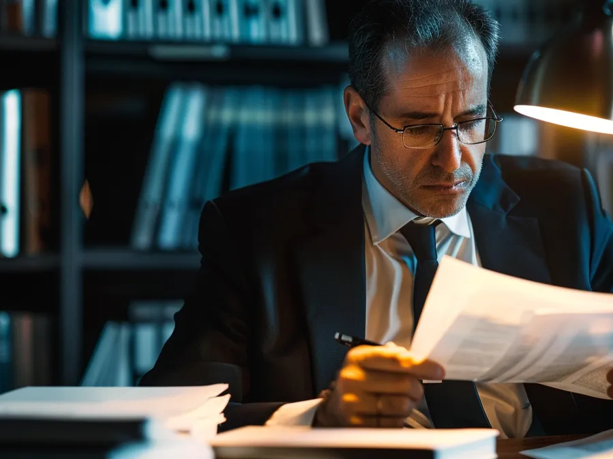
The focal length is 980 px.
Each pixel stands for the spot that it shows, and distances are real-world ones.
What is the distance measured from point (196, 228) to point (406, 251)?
695 millimetres

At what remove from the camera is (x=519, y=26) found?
215 centimetres

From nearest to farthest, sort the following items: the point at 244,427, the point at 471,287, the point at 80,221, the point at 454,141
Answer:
1. the point at 471,287
2. the point at 244,427
3. the point at 454,141
4. the point at 80,221

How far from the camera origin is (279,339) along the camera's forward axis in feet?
4.67

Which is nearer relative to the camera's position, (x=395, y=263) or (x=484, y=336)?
(x=484, y=336)

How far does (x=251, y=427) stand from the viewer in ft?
3.13

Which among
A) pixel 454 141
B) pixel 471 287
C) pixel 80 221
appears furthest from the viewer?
pixel 80 221

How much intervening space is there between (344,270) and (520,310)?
2.00 feet

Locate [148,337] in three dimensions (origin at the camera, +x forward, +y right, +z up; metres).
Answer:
(2.11, -0.34, -0.23)

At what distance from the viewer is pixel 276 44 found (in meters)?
2.01

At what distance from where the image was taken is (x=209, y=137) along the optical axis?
2040 mm

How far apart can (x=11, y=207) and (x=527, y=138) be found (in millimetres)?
1090

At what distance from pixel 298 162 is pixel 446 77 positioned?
740mm

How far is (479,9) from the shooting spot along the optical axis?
145 cm

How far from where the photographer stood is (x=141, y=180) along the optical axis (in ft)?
7.62

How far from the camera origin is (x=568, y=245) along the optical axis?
148 centimetres

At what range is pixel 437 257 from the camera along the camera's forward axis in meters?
1.44

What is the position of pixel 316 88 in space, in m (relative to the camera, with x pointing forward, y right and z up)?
(2.24, 0.02, 0.32)

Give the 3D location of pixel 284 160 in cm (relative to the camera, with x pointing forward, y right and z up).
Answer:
(206, -5, 14)

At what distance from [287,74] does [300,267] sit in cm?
91

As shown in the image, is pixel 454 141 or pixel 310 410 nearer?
pixel 310 410

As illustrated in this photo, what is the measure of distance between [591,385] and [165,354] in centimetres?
59

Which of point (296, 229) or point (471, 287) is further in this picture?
point (296, 229)
